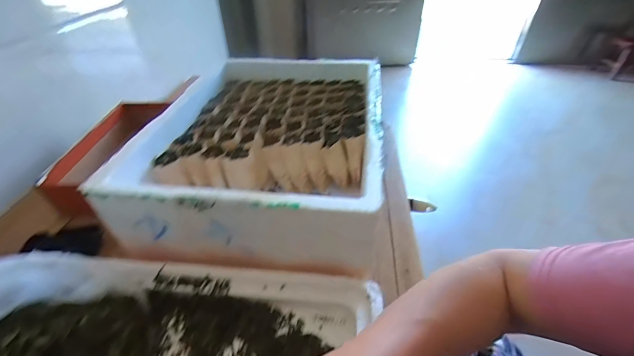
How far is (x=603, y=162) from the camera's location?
1526mm

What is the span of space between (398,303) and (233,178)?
323mm

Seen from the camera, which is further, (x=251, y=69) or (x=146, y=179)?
(x=251, y=69)

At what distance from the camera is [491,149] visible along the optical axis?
165.6 cm

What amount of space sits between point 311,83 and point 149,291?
19.47 inches

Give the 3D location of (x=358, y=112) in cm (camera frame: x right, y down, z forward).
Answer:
(7.6, -12.1, 55.9)

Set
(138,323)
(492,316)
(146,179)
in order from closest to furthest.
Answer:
(492,316) < (138,323) < (146,179)

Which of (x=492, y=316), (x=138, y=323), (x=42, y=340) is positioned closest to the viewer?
(x=492, y=316)

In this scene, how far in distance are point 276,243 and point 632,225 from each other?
76.77 inches

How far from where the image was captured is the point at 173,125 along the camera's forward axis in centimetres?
52.0

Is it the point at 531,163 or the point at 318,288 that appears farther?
the point at 531,163

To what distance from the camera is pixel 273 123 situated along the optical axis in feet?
1.817

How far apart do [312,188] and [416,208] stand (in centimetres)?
25.6

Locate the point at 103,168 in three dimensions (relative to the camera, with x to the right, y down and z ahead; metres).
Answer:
(-0.275, -0.012, 0.392)

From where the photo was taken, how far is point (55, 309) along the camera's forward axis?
299 millimetres

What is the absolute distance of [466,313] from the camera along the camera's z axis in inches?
9.39

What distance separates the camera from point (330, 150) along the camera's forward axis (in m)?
0.500

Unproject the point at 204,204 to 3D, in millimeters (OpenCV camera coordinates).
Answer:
(-132, 31, 357)

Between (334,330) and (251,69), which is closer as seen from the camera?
(334,330)

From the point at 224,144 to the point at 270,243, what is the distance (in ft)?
0.607

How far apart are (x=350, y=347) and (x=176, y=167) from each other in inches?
14.67

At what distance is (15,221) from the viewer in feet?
1.628

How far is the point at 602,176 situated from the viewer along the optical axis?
1491 millimetres
